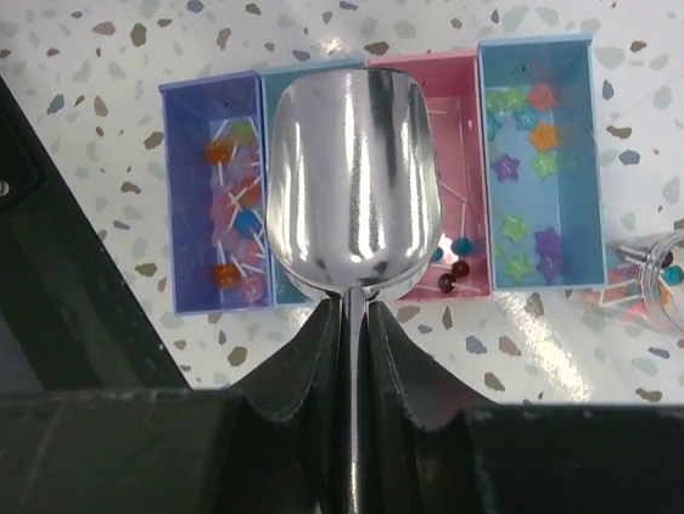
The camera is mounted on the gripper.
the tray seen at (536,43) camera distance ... 0.306 m.
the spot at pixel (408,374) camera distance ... 0.087 m.
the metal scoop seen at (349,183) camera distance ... 0.132 m.
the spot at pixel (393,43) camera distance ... 0.399 m.
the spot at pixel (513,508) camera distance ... 0.030 m.
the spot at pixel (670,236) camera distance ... 0.262 m.
